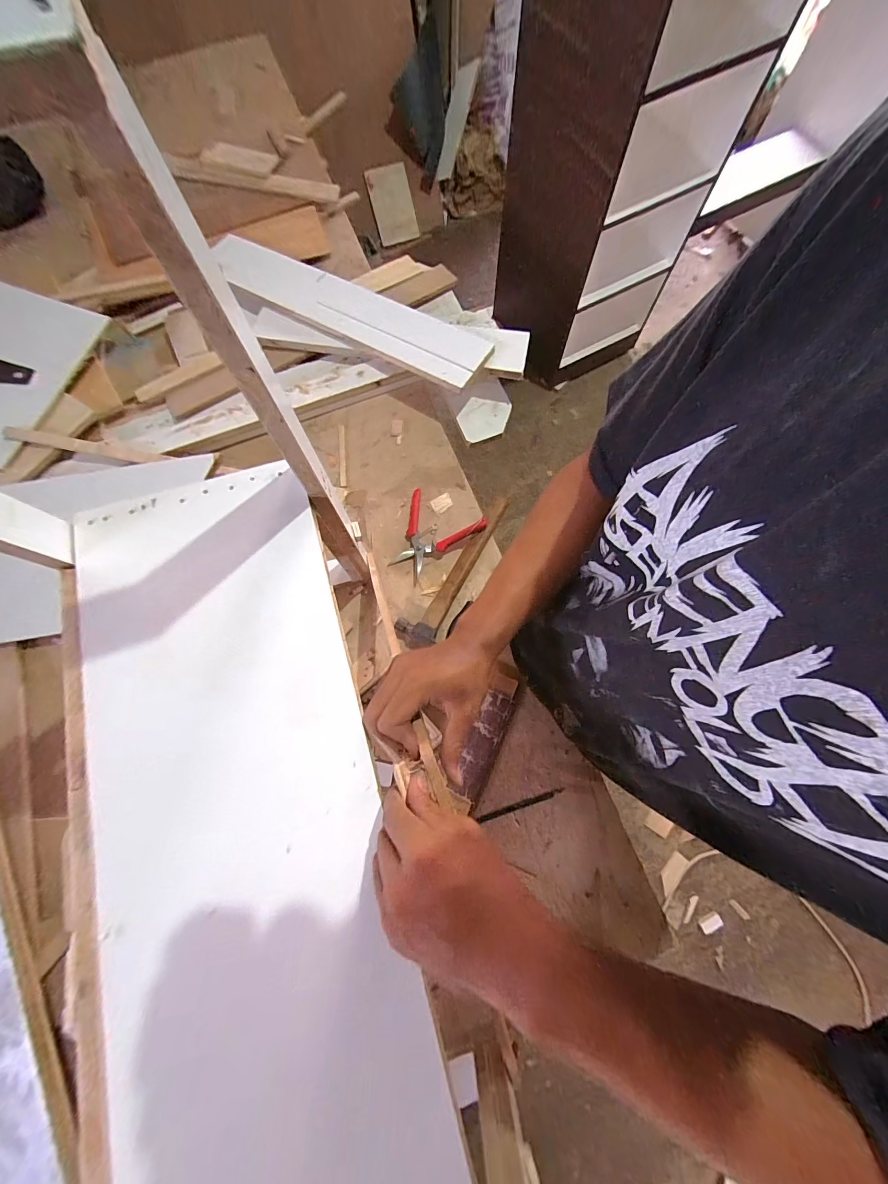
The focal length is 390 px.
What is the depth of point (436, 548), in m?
0.71
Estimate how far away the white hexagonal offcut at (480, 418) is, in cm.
80.5
